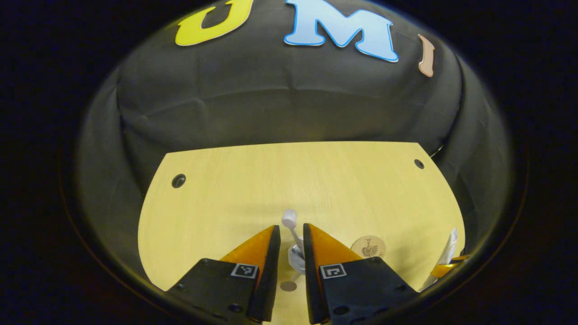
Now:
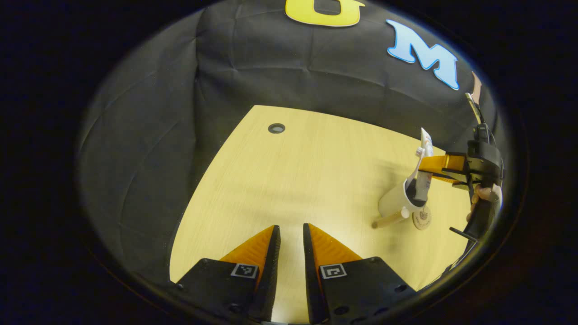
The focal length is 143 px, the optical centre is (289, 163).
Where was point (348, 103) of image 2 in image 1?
[253, 124]
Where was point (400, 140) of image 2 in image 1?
[332, 150]
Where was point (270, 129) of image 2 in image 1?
[173, 183]
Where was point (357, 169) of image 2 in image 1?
[257, 216]
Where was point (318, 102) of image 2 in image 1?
[222, 132]
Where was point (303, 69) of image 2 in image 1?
[195, 101]
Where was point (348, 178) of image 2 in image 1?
[244, 231]
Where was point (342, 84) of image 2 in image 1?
[238, 104]
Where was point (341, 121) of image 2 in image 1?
[248, 149]
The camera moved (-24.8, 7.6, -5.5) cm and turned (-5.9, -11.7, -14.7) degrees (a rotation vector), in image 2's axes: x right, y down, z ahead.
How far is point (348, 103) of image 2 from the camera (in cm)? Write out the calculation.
In image 1: (253, 124)
Lens distortion: too large to triangulate
Depth ≈ 55.8 cm
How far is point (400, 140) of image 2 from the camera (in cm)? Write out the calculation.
In image 1: (332, 150)
Lens distortion: too large to triangulate
Depth ≈ 51.4 cm
